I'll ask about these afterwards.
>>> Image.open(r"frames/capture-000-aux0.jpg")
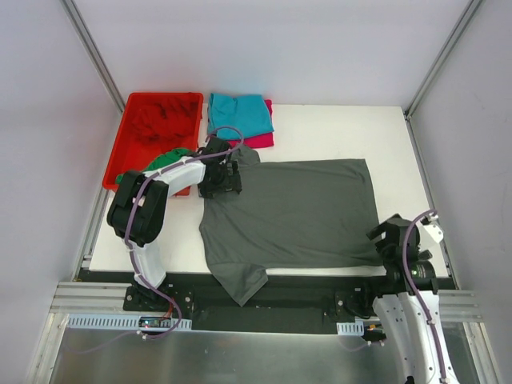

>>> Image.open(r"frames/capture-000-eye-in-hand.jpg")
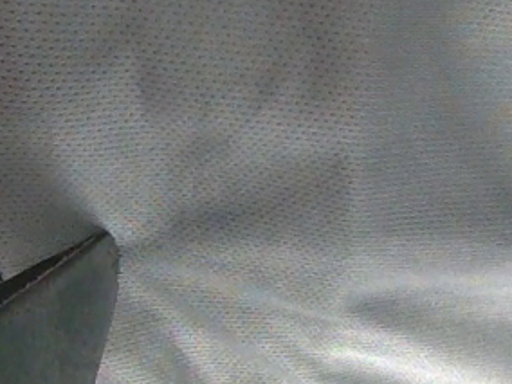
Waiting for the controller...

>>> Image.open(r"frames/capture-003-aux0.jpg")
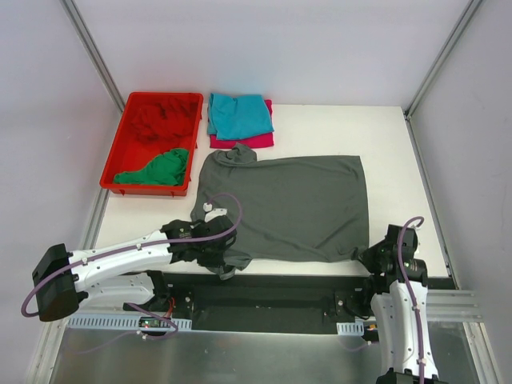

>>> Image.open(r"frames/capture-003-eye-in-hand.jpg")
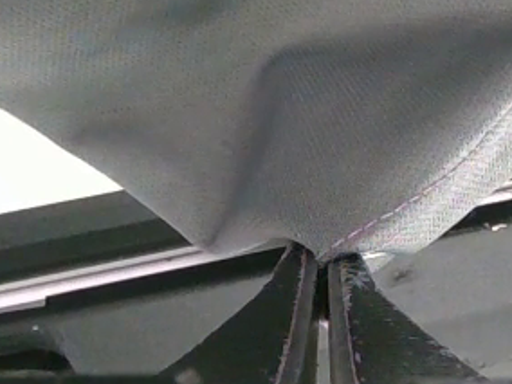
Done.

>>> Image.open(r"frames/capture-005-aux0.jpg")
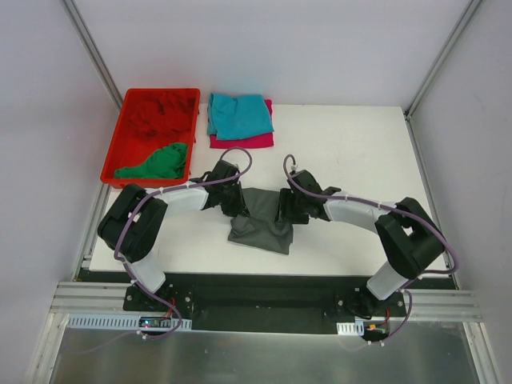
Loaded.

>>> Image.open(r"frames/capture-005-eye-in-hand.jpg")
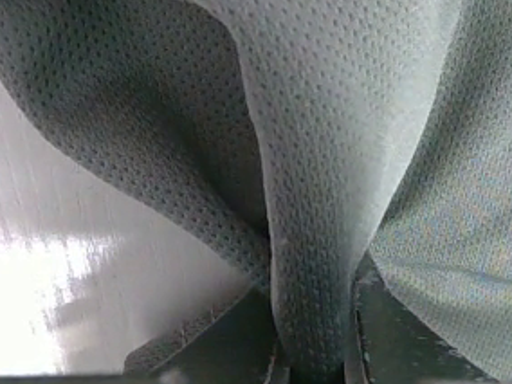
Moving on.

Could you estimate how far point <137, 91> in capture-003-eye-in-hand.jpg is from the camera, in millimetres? 179
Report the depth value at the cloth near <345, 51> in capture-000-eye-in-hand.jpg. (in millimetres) 138
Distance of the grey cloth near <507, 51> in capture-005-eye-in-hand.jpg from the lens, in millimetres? 123
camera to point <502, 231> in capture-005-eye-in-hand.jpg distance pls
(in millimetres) 146
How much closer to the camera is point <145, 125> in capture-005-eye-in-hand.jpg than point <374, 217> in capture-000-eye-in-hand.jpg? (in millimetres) 51
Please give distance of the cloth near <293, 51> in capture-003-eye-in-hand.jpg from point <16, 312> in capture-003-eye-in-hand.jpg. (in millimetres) 117
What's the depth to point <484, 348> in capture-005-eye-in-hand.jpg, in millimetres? 162
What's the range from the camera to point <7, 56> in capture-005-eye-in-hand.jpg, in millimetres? 100
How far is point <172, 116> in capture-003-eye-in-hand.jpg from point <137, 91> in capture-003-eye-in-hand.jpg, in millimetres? 10
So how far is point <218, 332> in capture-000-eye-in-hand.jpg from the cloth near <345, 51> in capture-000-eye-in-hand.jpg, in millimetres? 76
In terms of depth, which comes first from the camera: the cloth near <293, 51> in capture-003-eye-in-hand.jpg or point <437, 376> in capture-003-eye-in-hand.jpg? point <437, 376> in capture-003-eye-in-hand.jpg
